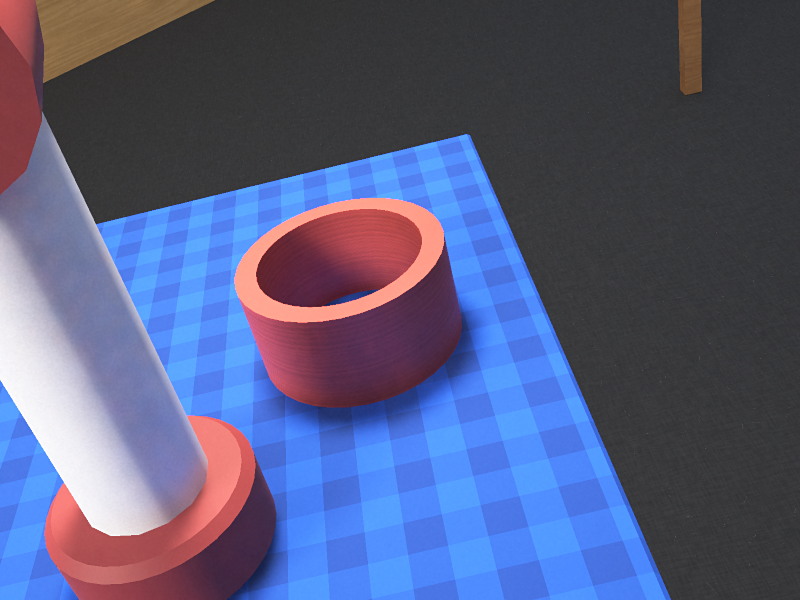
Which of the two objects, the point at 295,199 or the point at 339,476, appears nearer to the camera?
the point at 339,476

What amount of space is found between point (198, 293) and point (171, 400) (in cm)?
19.3

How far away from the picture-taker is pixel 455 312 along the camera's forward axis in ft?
1.330

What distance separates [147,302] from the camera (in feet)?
1.616

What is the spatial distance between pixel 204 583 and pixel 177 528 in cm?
2.1

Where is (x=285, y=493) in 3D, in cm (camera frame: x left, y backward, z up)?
(4.6, -35.7, -7.7)

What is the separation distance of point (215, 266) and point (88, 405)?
240mm

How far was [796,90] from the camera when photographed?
2126mm

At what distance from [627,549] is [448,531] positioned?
2.49 inches

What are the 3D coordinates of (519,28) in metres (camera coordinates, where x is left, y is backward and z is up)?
(-0.374, -2.807, 0.850)

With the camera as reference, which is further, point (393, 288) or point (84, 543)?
point (393, 288)

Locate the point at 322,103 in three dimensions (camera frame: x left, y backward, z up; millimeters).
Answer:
(229, -2650, 581)

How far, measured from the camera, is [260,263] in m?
0.410

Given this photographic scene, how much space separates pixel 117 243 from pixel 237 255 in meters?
0.092

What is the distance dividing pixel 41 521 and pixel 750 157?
6.056 feet

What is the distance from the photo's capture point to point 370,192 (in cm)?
54.1

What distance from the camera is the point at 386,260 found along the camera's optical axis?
1.455 ft

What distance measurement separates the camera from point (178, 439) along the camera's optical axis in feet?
0.999

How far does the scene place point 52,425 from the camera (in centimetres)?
27.7

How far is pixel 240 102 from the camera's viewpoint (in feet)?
9.152

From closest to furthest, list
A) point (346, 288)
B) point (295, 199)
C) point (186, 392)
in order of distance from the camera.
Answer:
1. point (186, 392)
2. point (346, 288)
3. point (295, 199)

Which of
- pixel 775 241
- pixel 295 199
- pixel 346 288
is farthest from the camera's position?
pixel 775 241
